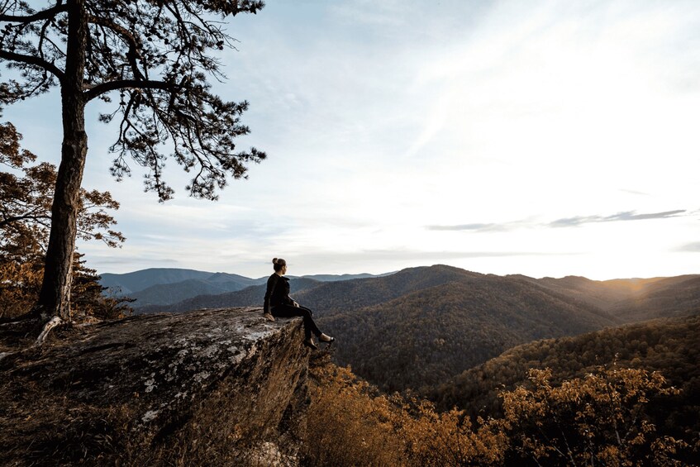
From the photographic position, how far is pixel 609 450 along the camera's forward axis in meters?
7.60

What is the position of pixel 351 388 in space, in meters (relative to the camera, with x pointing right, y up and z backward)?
(0.06, -6.06, -11.41)

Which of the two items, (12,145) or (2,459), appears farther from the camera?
(12,145)

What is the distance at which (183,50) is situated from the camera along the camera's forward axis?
7.25 m

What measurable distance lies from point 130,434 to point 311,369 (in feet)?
39.9

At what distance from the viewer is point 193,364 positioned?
447 cm

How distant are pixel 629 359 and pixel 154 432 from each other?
67.0 m

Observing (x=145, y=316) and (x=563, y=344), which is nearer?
(x=145, y=316)

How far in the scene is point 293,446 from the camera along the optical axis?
247 inches

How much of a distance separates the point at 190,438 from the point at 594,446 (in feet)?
45.0

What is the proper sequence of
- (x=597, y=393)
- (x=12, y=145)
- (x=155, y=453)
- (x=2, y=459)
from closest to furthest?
1. (x=2, y=459)
2. (x=155, y=453)
3. (x=597, y=393)
4. (x=12, y=145)

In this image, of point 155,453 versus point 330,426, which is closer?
point 155,453

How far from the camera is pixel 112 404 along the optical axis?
371 centimetres

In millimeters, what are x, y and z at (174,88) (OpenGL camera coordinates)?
(-4232, 3494, -7062)

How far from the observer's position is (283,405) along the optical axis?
655cm

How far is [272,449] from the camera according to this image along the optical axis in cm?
544

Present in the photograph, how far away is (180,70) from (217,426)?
7864 millimetres

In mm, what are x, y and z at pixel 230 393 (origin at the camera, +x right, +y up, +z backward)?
(-1902, -2562, -4672)

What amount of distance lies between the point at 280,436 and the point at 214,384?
2812 millimetres

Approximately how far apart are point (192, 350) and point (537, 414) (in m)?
9.74

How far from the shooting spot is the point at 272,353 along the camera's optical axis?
5.78 m

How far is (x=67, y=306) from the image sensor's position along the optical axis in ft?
20.0

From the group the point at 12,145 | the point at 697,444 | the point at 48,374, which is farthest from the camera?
the point at 12,145
